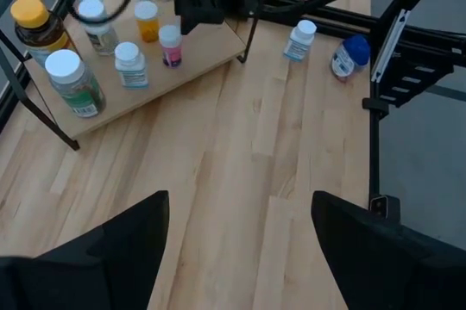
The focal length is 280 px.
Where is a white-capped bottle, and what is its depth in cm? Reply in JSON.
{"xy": [129, 57], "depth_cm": 46.1}
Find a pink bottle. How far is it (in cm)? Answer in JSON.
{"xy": [170, 33], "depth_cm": 49.3}
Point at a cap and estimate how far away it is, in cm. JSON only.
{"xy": [32, 15], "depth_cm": 41.1}
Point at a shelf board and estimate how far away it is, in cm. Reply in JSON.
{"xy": [212, 43], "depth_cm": 59.1}
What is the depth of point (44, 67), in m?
0.49
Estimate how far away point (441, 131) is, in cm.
165.7
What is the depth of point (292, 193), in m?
0.54
